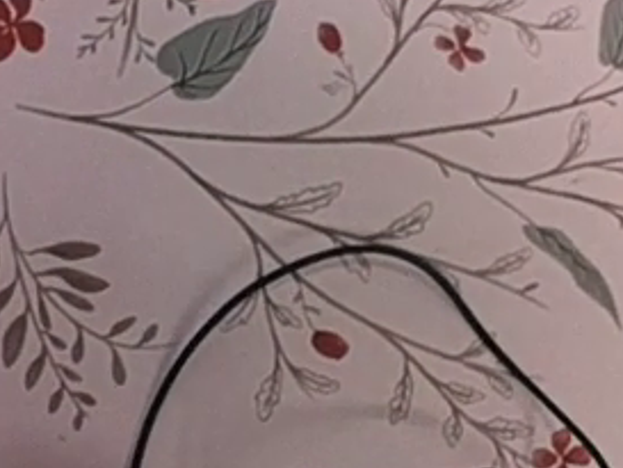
Pixel <393, 215> — depth?
[A] 0.26 metres
[B] 0.18 metres
[C] 0.58 metres
[D] 0.39 metres
B
How far away from the viewer does pixel <567, 455> sit?
[A] 0.71 metres
[B] 0.17 metres
[C] 0.35 metres
B
distance from camera to pixel <172, 62>?
[A] 0.25 metres
[B] 0.17 metres
B
i need the depth for pixel <528, 293>
[A] 0.08 metres
[B] 0.18 metres
B
Quick check: how far is pixel <514, 156> from pixel <567, 455>?
[A] 0.14 metres
[B] 0.04 metres
[C] 0.07 metres
C
